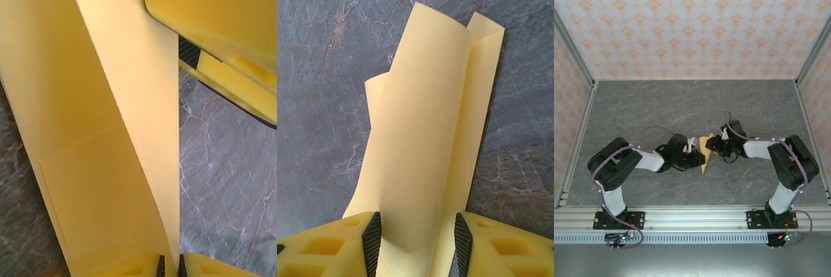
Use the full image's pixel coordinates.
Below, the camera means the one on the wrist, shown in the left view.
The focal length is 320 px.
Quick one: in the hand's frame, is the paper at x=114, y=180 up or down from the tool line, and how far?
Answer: up by 32 millimetres
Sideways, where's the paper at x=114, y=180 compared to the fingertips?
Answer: left by 14 millimetres
